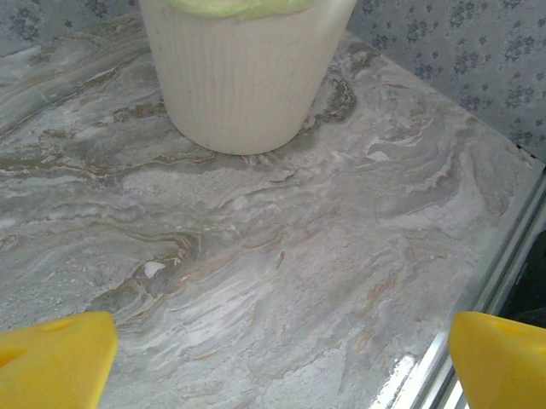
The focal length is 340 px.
How far away from the viewer does the grey marbled bench @ (x=299, y=256) sit? Roughly is fine. Don't use digits.
forty-two centimetres
How far does the spot at (x=485, y=250) sit from the spot at (x=463, y=31)? Roughly is fine. Don't use digits.
forty-two centimetres
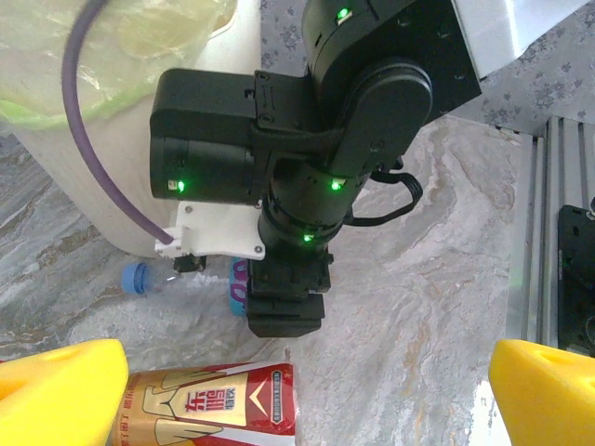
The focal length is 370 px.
How far away from the viewer does the spot at (x=462, y=227) sit? Roughly is fine. Don't use digits.
forty-six centimetres
How far does the red-and-gold labelled bottle @ (x=214, y=404) sit from the spot at (x=113, y=239)? Roughly is fine. Don't use digits.
twenty-three centimetres
